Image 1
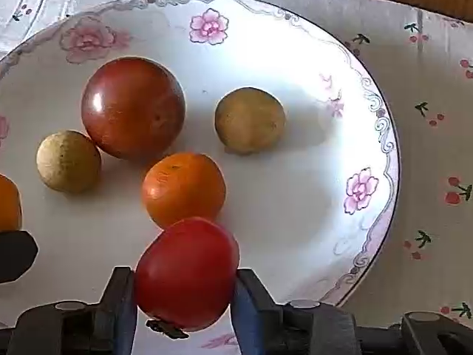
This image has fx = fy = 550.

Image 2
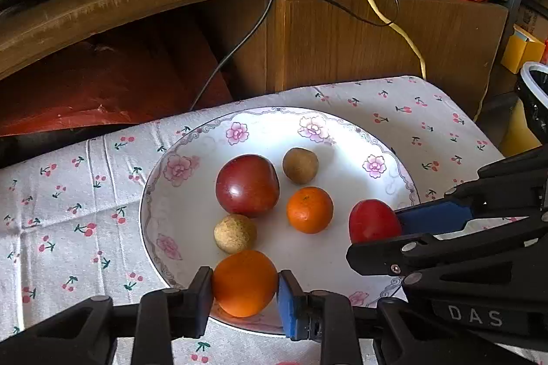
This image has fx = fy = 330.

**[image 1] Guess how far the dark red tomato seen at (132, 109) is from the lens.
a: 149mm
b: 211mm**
b

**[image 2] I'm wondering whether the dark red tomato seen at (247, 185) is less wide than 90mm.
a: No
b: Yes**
b

